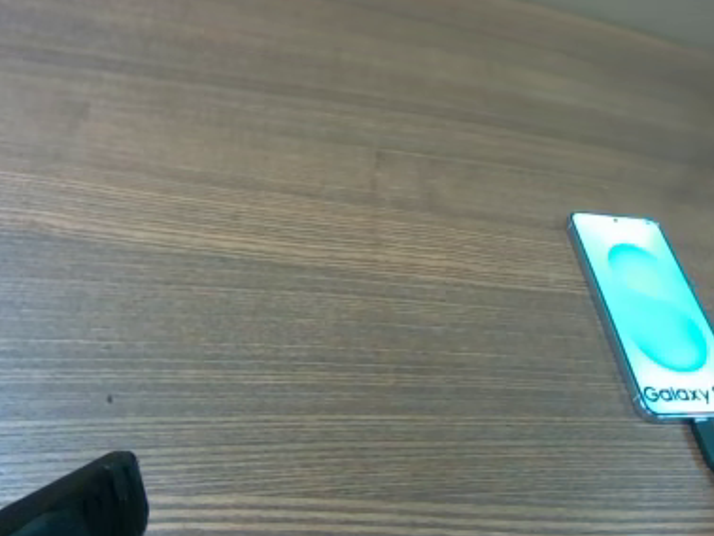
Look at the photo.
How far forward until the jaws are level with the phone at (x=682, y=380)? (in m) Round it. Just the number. 0.20
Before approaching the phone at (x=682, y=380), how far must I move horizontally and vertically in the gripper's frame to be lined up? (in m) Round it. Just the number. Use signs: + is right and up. (+0.13, -0.13)
